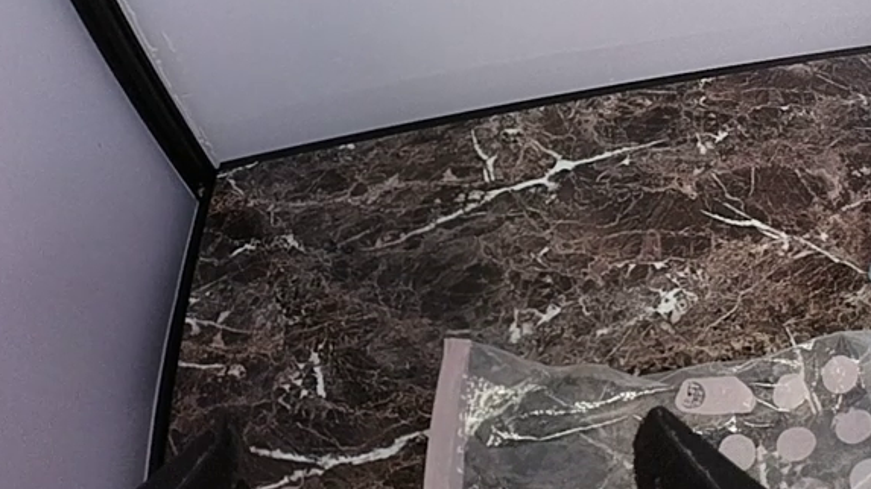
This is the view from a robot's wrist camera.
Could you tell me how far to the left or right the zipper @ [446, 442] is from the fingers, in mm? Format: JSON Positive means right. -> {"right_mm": 5}
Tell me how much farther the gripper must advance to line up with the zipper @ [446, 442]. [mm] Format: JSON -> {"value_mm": 122}
